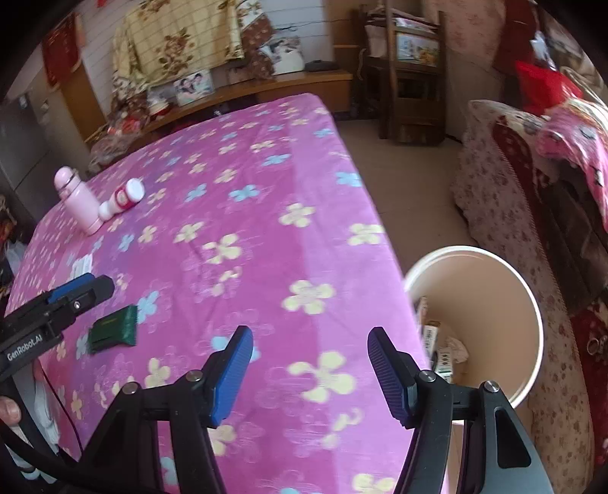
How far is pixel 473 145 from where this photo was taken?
1.837ft

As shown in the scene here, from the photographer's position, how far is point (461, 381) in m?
0.392

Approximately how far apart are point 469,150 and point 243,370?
90.0 cm

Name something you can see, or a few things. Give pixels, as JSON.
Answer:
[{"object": "white bucket", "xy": [532, 304]}, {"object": "sofa", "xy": [513, 197]}]

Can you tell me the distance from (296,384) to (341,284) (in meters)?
0.095

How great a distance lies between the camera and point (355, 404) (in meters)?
0.149

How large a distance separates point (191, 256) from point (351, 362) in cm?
20.7

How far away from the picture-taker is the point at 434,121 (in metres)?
0.994

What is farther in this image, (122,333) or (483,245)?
(483,245)

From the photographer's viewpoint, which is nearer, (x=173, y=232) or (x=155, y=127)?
(x=173, y=232)

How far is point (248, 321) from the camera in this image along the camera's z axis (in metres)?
0.197

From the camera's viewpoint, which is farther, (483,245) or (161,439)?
(483,245)

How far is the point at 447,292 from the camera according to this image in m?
0.379

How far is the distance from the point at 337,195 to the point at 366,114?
4.974ft

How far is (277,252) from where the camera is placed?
0.774 ft

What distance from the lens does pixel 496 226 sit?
0.544 m

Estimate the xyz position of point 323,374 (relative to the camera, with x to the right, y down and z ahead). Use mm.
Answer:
(12, 81, 165)

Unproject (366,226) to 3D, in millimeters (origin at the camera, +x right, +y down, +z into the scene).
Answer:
(62, -44, 242)
